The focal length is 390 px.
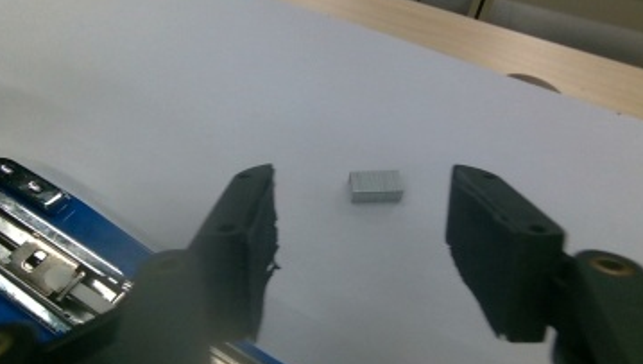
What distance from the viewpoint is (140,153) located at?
0.194 meters

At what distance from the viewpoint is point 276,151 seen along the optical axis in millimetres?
199

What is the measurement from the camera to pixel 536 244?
6.7cm

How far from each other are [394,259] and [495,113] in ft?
0.387

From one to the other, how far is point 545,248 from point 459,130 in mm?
159

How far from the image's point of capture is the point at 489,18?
1294mm

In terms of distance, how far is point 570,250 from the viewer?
6.75 inches

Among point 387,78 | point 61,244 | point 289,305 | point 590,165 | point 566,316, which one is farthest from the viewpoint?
point 387,78

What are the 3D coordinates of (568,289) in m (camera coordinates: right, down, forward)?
(0.041, 0.018, 0.064)

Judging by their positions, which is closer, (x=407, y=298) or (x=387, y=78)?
(x=407, y=298)

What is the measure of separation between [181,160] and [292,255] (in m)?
0.076

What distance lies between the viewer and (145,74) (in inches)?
9.12

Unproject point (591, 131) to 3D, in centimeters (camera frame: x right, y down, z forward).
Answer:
(15.6, -2.9, 22.0)

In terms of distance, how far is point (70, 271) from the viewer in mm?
122

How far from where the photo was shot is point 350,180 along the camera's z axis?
0.184m

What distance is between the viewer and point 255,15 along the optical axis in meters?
0.278

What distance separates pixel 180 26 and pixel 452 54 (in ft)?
0.661

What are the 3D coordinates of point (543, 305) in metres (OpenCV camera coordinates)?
(0.039, 0.022, 0.069)

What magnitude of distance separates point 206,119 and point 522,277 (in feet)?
0.591

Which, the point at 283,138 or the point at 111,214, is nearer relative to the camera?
the point at 111,214

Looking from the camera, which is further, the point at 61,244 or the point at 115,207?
the point at 115,207

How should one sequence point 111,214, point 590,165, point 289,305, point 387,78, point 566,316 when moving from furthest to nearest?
point 387,78 > point 590,165 > point 111,214 > point 289,305 > point 566,316

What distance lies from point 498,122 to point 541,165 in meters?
0.035
